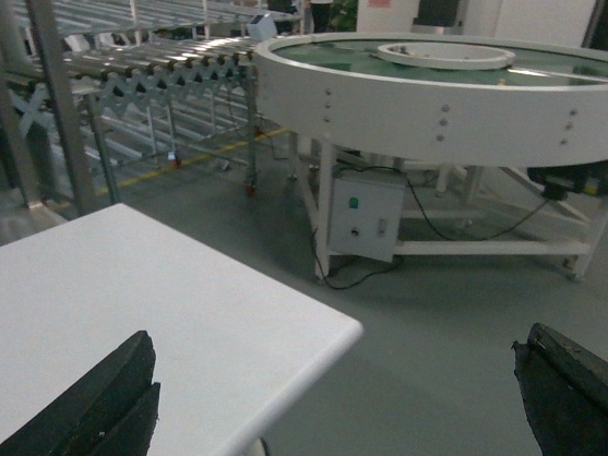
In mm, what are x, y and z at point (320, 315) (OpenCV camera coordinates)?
(18, 100, 497)

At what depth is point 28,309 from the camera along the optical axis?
0.508 m

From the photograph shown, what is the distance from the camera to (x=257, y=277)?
1.843ft

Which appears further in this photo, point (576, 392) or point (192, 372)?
point (192, 372)

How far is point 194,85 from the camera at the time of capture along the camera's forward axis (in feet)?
6.952

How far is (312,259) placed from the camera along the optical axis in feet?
6.684

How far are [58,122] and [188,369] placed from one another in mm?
789

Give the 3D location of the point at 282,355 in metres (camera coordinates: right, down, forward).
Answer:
(-0.022, 0.129, 0.442)

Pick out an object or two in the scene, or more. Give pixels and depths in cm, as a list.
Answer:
- white table (162, 304): 51.4 cm

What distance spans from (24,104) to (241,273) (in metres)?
1.304

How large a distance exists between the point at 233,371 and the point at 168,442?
0.294ft

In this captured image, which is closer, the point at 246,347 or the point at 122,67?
the point at 246,347

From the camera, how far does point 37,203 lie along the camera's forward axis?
4.086 feet

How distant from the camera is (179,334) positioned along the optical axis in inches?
18.46

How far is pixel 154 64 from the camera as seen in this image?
1.935 meters

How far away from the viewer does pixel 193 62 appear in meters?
2.078

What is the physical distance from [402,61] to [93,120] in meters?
1.276

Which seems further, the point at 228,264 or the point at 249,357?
the point at 228,264
